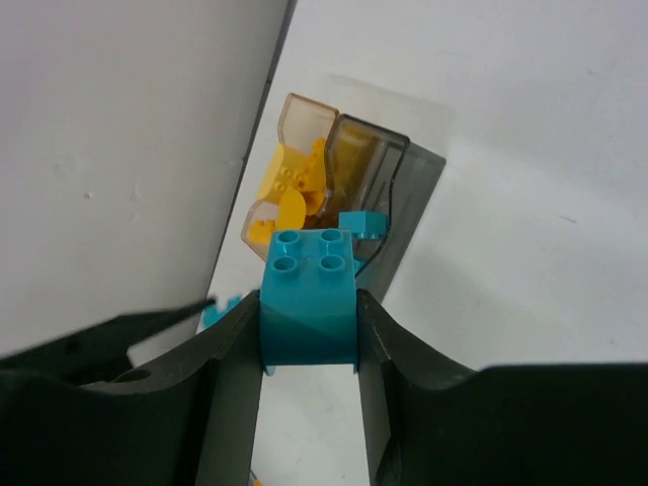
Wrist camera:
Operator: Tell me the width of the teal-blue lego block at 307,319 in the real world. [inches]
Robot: Roughly 1.2 inches.
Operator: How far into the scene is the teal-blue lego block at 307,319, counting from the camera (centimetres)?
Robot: Roughly 12.5 centimetres.
